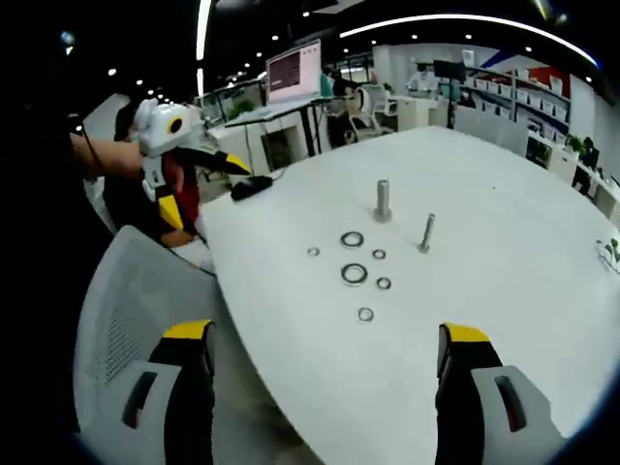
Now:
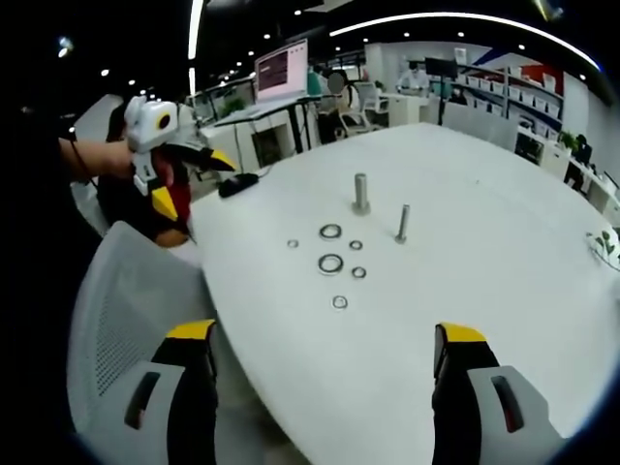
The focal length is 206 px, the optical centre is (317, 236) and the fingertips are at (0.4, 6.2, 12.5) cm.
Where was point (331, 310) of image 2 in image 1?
[355, 323]
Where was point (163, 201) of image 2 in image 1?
[170, 212]
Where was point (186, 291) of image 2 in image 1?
[199, 297]
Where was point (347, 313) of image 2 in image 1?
[372, 326]
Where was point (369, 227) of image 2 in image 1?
[391, 235]
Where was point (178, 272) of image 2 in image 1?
[190, 278]
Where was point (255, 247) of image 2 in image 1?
[272, 253]
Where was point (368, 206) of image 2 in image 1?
[390, 214]
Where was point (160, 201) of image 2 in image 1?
[167, 211]
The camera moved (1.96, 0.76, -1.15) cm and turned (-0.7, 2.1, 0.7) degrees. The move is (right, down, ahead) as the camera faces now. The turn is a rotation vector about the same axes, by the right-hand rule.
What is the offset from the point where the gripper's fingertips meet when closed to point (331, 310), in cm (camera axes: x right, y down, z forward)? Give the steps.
Match in image 1: (355, 323)
Lens distortion: too large to triangulate
Estimated depth: about 21.3 cm
Right of the camera: about 1.5 cm
Down from the camera: about 8.1 cm
Offset = (right, down, depth) - fingertips = (1.5, 8.1, 21.3) - (0.4, 6.2, 12.5) = (1.1, 1.9, 8.8) cm
Between the fingers? no
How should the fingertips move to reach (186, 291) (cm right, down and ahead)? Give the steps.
Match in image 1: (199, 297)
Lens distortion: too large to triangulate
Estimated depth: about 24.6 cm
Right of the camera: about -18.9 cm
Down from the camera: about 7.9 cm
Offset = (right, down, depth) - fingertips = (-18.9, 7.9, 24.6) - (0.4, 6.2, 12.5) = (-19.3, 1.7, 12.1) cm
Between the fingers? no
